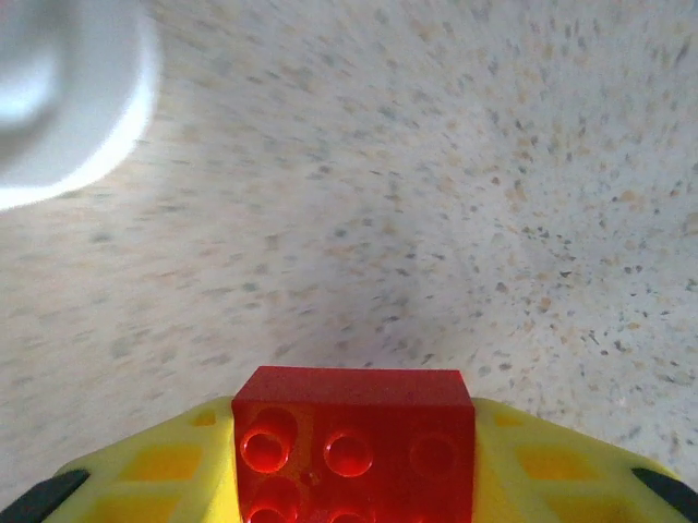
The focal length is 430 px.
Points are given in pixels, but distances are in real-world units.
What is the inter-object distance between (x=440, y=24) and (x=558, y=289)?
3.48 inches

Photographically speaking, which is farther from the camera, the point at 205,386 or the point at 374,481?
the point at 205,386

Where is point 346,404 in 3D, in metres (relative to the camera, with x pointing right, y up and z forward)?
(-0.001, -0.025, 0.077)

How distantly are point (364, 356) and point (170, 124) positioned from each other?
95 millimetres

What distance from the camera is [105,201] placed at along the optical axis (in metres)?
0.135

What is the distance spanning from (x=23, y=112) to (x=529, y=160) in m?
0.157

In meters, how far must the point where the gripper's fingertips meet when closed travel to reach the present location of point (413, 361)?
0.044

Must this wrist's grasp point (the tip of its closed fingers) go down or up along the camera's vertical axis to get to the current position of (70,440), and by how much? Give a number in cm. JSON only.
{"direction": "down", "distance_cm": 2.3}

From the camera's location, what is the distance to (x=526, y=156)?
12.9cm

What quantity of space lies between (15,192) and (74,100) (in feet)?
0.119

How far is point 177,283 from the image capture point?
0.444 feet

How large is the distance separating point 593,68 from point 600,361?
0.089 m

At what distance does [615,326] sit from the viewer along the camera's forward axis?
130 millimetres

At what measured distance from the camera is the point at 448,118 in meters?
0.129

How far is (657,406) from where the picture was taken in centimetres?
13.0

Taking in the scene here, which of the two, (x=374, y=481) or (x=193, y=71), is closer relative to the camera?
(x=374, y=481)

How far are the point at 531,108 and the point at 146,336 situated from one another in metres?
0.139

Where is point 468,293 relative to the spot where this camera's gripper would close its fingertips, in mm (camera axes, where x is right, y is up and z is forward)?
(35, 26, 38)

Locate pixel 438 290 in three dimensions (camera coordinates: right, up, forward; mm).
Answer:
(27, -8, 132)

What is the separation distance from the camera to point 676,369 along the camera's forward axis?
0.129 m

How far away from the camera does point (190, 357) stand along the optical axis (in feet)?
0.446

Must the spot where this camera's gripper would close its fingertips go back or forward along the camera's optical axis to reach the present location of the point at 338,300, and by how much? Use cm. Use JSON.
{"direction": "forward", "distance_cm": 4.0}

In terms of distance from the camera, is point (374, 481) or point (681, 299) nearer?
point (374, 481)

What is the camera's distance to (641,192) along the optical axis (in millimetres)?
128

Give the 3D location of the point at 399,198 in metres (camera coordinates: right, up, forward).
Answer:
(0.015, 0.021, 0.131)
